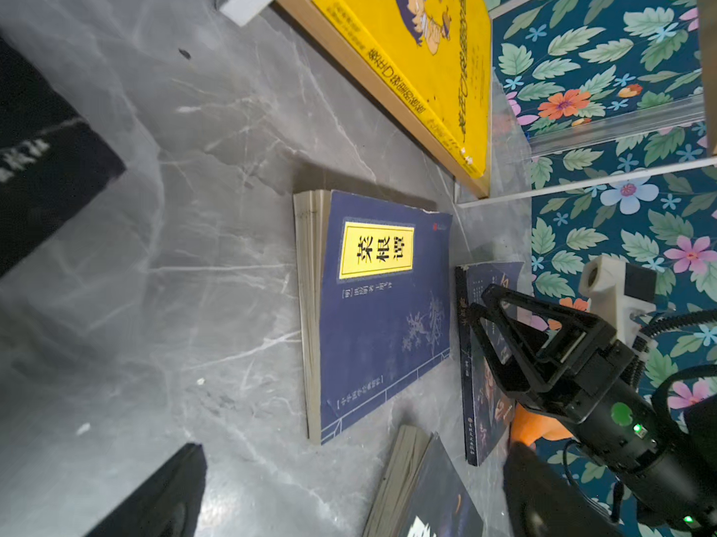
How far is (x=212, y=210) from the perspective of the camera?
0.15 m

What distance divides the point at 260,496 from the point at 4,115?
16.7cm

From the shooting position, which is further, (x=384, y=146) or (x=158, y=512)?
(x=384, y=146)

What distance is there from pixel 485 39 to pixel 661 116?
0.58 m

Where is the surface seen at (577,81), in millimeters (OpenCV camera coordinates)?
(385, -309, 591)

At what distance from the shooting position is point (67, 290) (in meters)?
0.11

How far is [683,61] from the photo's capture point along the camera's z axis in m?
0.54

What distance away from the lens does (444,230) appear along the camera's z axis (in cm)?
31.0

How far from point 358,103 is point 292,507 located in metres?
0.24

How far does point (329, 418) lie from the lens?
0.19 meters

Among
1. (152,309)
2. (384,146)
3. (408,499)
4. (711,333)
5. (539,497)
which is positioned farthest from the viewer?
(711,333)

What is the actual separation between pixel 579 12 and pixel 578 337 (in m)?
0.46

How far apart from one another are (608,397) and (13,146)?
33.1 cm

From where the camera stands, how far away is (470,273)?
1.209ft

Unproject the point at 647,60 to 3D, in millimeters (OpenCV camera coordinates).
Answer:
(467, -314, 543)

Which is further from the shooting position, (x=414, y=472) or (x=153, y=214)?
(x=414, y=472)

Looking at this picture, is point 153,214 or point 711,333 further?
point 711,333

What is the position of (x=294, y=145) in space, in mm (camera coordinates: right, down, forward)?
(-36, -64, 187)

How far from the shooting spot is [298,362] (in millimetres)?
185

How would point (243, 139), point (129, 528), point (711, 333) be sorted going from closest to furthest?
point (129, 528) < point (243, 139) < point (711, 333)

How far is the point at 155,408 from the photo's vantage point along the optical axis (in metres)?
0.13

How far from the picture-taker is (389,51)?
0.576ft

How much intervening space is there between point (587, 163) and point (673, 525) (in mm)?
677
